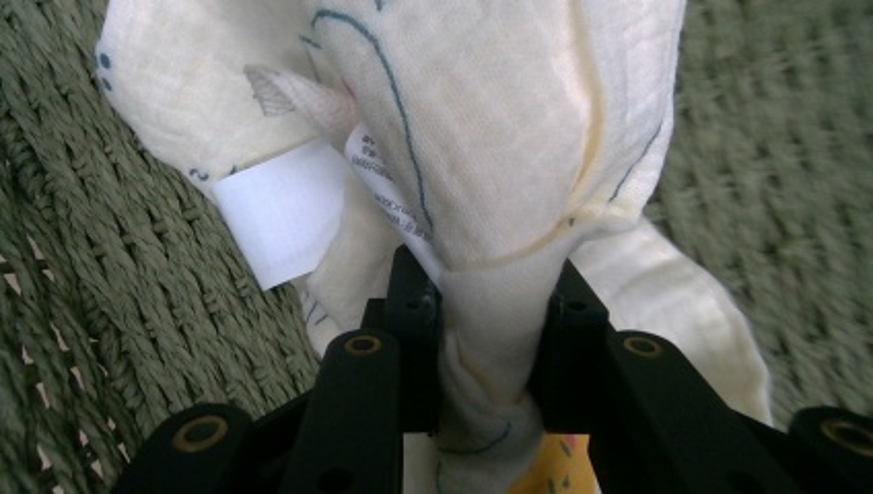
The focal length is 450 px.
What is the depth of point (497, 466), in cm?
8.5
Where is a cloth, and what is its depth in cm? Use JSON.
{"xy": [493, 206], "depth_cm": 7.2}
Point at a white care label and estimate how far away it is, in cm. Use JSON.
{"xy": [285, 210], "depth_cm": 9.8}
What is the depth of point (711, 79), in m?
0.123
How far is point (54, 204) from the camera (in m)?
0.136
